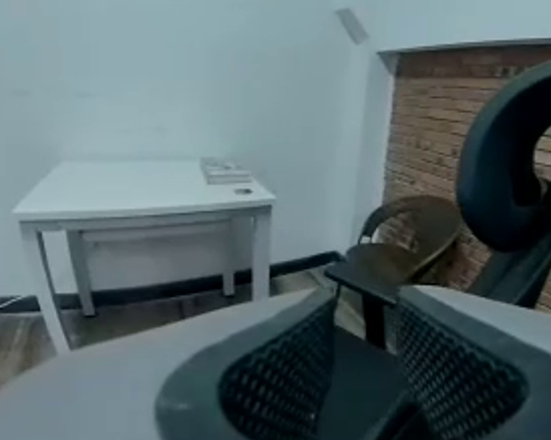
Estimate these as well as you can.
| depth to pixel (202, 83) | 1.4 metres. |
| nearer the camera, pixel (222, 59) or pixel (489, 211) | Pixel (489, 211). |
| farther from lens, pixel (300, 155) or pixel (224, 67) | Pixel (300, 155). |
